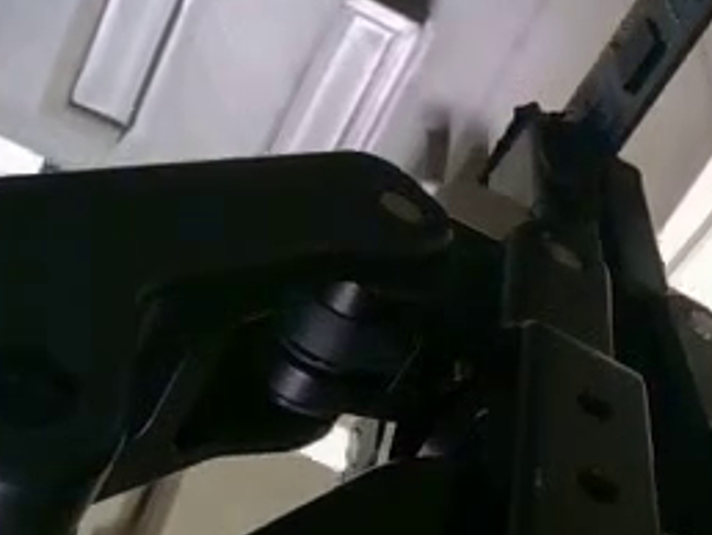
- far object point [252, 34] vs point [1, 406]: point [252, 34]
- nearest to cam (point [707, 412]|point [649, 6]): point [707, 412]
- straight-line distance point [252, 34] to point [1, 406]: 176 millimeters
- depth order point [583, 111] vs point [586, 514] - farther: point [583, 111]
- depth at point [62, 357]: 79 millimeters
